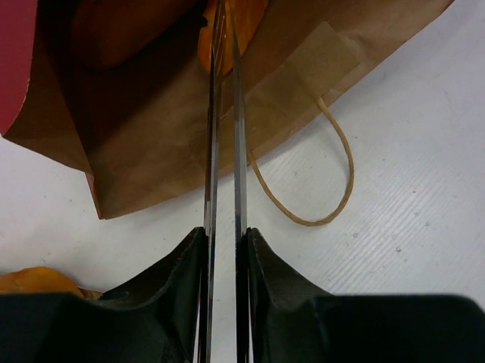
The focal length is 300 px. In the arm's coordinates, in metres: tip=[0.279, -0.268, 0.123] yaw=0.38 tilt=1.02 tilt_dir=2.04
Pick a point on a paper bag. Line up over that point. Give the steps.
Paper bag: at (126, 124)
Spot straight below the gripper: (255, 234)
Offset right in the image: about -0.106 m
Offset up in the image: about 0.093 m
Image right, in the arm's axes = (cos(yaw), sin(yaw)) = (cos(0.38), sin(0.38)) = (0.929, 0.371)
Image up, in the arm's axes = (-sin(yaw), cos(yaw)) = (-0.371, 0.929)
Move = offset right * image right + offset up * image up = -0.106 * (0.929, 0.371) + 0.093 * (-0.371, 0.929) = (-0.133, 0.047) m
Goal = tip + move = (0.279, -0.268) + (-0.133, 0.047) = (0.146, -0.221) m
Distance to move = sqrt((-0.133)^2 + 0.047^2) = 0.141 m
Lined up already (within 0.02 m)? 0.141 >= 0.02, so no
